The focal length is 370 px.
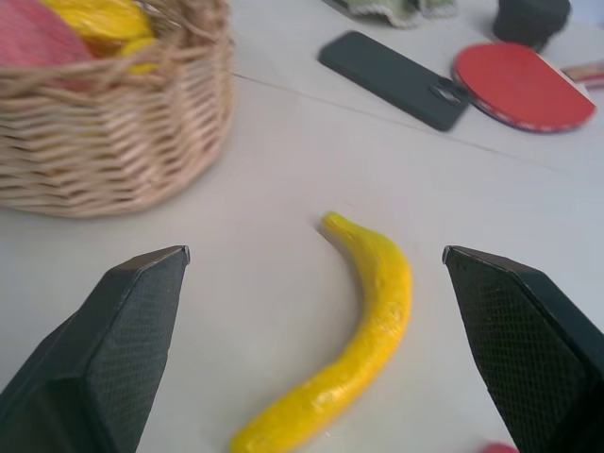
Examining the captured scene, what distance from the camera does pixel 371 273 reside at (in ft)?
0.696

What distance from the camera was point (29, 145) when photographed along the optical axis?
16.7 cm

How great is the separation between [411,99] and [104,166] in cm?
26.9

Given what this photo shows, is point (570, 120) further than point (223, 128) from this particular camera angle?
Yes

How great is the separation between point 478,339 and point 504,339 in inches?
0.42

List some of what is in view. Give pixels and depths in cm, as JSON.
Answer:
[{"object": "banana", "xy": [357, 340], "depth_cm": 18.8}]

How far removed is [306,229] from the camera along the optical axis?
25.2 cm

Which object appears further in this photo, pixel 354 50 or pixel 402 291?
pixel 354 50

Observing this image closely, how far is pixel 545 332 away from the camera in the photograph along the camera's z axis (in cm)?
6.3

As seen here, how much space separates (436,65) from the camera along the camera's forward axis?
403 millimetres

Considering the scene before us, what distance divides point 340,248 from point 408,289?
5.7 cm

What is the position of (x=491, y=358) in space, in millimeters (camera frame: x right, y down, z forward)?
(42, 28, 79)

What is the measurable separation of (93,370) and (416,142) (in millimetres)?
315

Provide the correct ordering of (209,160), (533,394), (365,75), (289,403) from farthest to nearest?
1. (365,75)
2. (209,160)
3. (289,403)
4. (533,394)

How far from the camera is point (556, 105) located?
38.1 cm

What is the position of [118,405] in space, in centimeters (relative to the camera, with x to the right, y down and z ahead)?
(-3.0, 3.0, 6.3)

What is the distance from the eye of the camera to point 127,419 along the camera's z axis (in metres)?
0.066

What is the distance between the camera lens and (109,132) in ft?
0.580
